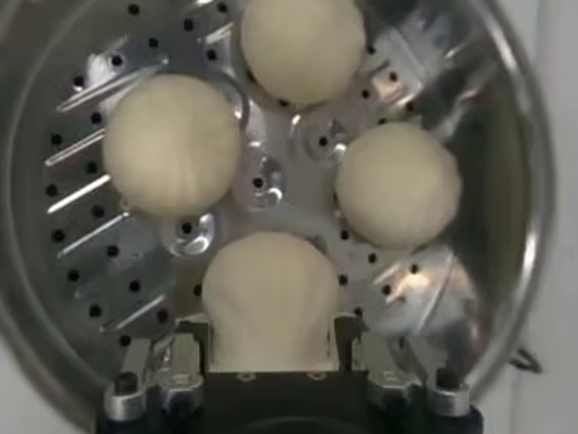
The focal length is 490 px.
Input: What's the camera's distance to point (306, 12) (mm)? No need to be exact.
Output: 260 mm
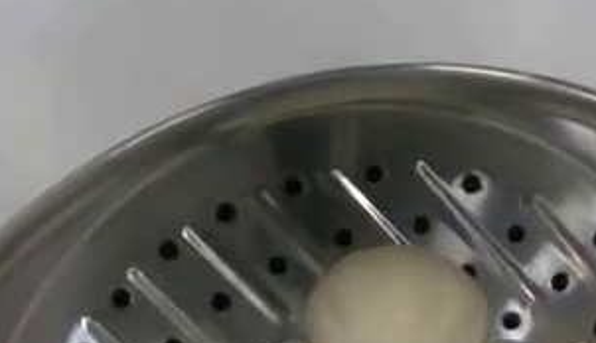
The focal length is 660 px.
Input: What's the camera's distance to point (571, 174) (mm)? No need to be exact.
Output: 222 mm
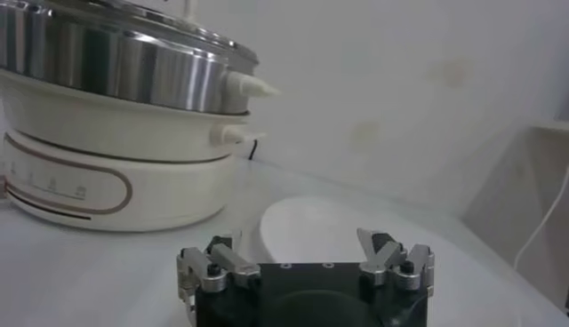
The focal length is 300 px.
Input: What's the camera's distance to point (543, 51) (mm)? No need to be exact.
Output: 605 mm
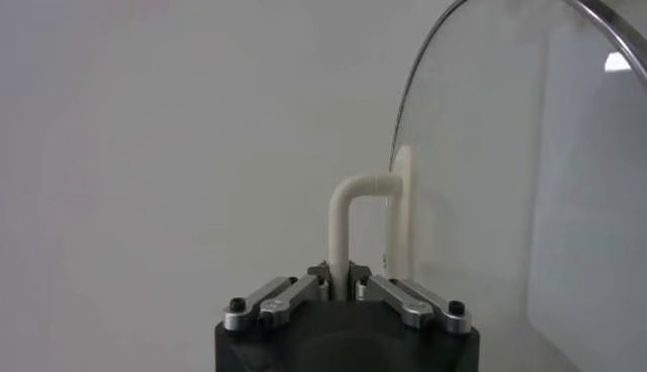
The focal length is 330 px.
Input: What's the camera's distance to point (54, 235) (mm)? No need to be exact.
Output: 667 mm
